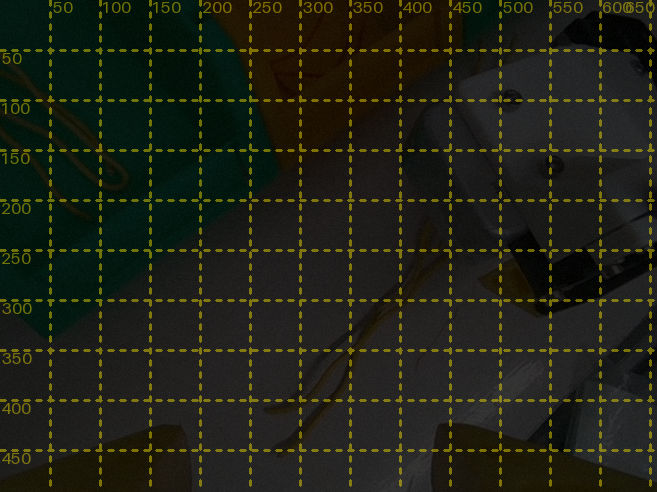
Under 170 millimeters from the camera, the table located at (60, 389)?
Nope.
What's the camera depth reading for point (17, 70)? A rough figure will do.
Around 240 millimeters.
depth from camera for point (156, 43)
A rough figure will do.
Around 238 millimeters.
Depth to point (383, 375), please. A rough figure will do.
Around 267 millimeters.
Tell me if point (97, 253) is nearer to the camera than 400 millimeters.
Yep.
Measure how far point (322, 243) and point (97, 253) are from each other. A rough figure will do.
Around 109 millimeters.
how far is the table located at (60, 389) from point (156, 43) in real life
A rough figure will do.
Around 155 millimeters.
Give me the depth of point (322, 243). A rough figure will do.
Around 275 millimeters.
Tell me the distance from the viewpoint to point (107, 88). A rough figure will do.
Around 264 millimeters.
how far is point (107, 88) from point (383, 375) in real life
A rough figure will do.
Around 192 millimeters.
